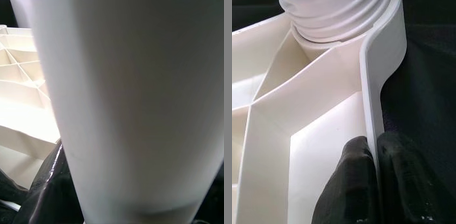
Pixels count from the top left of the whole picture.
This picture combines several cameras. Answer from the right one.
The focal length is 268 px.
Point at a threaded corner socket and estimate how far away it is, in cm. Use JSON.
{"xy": [339, 12], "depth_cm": 11.7}
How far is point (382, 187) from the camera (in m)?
0.07
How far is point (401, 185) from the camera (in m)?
0.06
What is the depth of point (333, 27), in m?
0.12
